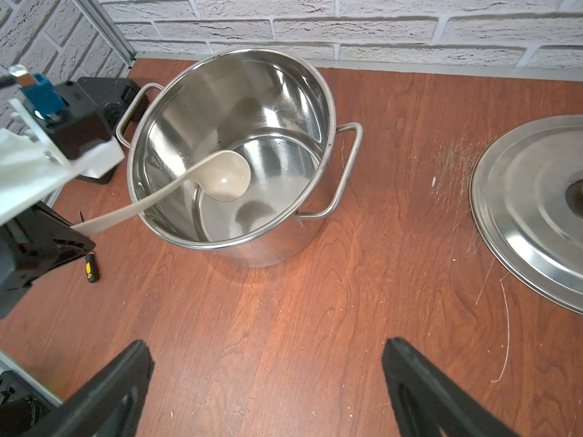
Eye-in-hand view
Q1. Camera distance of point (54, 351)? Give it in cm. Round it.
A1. 40 cm.

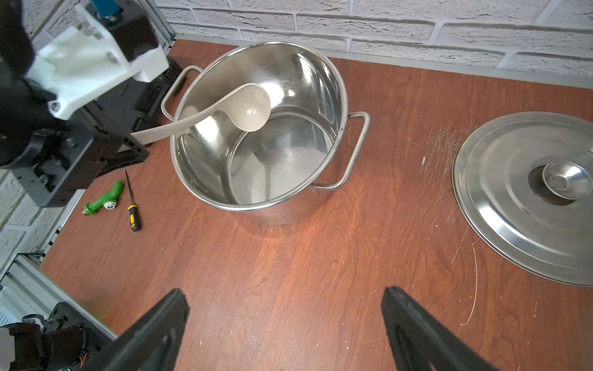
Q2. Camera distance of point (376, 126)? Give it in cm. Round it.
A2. 43 cm.

